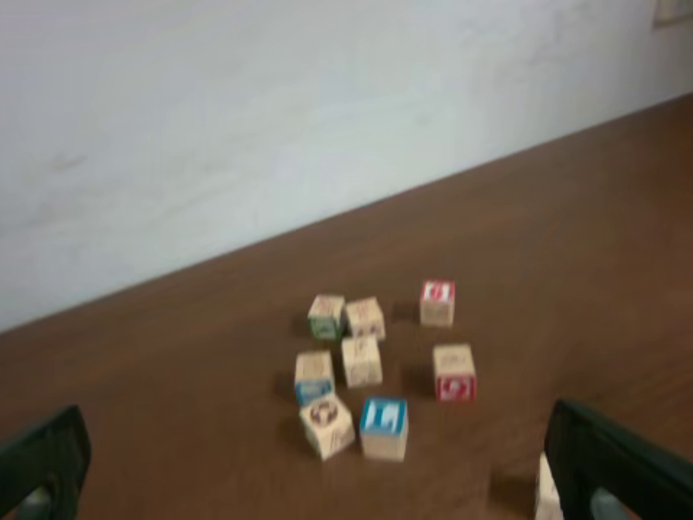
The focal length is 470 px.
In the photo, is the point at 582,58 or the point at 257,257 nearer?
the point at 257,257

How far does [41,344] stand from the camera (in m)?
0.52

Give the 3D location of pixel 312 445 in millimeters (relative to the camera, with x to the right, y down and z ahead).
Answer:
(-27, 146, 367)

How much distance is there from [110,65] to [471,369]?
1.503ft

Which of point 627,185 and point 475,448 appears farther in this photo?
point 627,185

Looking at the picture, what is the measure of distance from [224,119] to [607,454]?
540 millimetres

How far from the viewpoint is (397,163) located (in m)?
0.68

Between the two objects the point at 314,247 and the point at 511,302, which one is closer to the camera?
the point at 511,302

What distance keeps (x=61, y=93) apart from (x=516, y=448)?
0.53m

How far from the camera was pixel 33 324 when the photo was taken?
550 mm

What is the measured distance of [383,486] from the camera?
33.5cm

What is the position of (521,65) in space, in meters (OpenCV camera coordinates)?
(0.250, -0.278, 0.683)

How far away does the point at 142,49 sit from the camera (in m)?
0.48

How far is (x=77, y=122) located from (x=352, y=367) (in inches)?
15.24

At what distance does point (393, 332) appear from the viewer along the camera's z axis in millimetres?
461

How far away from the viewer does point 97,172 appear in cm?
51.4

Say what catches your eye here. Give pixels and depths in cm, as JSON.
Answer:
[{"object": "white wall", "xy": [218, 117], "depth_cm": 54.1}]

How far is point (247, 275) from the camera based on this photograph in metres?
0.57
